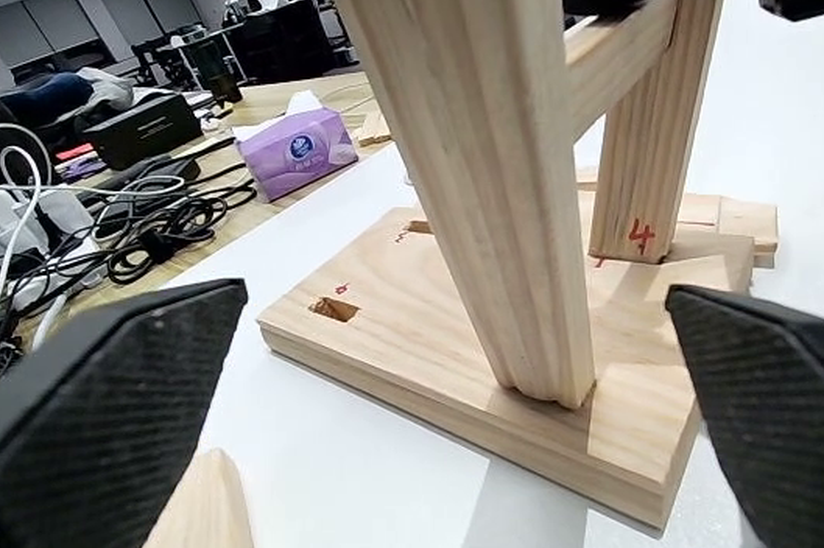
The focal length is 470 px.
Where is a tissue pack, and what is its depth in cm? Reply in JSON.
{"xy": [306, 145], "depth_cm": 52.6}
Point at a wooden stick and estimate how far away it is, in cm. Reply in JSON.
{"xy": [609, 52], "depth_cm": 11.8}
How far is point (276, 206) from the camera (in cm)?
52.9
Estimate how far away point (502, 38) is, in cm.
7.3
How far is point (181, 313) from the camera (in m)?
0.076
